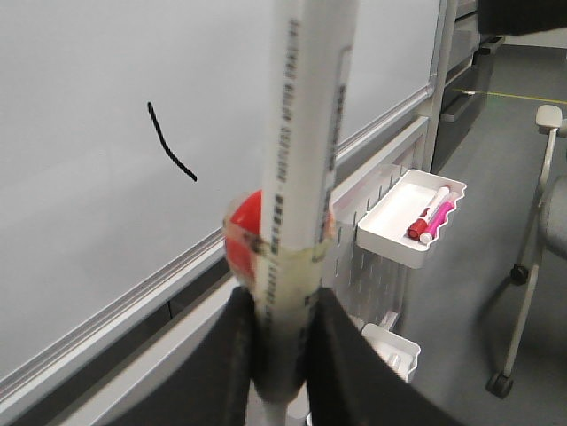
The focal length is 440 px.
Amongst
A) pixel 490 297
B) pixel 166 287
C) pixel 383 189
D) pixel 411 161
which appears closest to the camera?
pixel 166 287

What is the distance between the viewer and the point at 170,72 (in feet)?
0.715

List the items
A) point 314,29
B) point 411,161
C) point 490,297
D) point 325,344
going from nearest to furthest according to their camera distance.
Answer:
point 314,29
point 325,344
point 411,161
point 490,297

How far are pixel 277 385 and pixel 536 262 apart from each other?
44.57 inches

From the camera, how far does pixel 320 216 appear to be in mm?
85

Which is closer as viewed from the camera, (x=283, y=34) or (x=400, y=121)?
(x=283, y=34)

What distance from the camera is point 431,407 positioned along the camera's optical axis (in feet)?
0.220

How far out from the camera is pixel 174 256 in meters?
0.253

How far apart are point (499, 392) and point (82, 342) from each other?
3.805 feet

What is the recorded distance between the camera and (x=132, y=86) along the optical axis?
200mm

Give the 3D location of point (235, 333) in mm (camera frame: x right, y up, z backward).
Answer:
(-10, -28, -88)

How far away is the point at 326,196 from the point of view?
0.085 m

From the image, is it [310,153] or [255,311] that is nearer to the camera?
[310,153]

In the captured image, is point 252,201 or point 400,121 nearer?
point 252,201

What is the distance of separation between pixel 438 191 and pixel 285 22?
0.591 m

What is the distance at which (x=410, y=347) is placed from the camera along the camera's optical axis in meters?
0.625

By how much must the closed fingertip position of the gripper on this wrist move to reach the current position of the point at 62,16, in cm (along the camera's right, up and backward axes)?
(-8.2, 9.9, -4.8)

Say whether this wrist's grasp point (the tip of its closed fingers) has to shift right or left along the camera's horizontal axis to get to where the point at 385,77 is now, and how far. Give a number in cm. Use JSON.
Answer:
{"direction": "right", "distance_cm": 11.6}

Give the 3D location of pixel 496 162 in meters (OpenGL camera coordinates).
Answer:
(1.089, 0.165, -2.257)

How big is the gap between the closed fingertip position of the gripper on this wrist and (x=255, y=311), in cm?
2.0

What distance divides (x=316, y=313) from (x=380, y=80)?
431 mm

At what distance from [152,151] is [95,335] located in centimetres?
9.3

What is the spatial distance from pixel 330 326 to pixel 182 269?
0.594 ft

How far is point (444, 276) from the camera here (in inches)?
58.43

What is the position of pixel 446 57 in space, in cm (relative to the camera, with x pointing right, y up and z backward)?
(23.8, 20.1, -64.3)

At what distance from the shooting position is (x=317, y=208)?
84mm

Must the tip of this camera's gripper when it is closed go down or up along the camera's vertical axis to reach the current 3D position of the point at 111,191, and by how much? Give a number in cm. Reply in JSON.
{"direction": "up", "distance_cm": 3.5}
